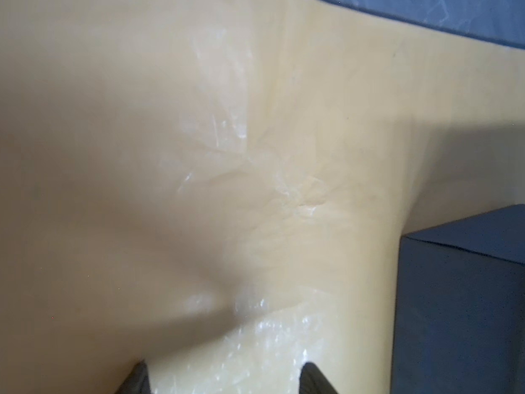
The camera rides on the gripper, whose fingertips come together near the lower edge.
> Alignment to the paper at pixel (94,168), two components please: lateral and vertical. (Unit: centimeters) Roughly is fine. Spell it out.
Left: four centimetres and up: six centimetres
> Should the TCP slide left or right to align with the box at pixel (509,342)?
Right
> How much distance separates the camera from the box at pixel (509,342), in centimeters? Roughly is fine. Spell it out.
Eleven centimetres
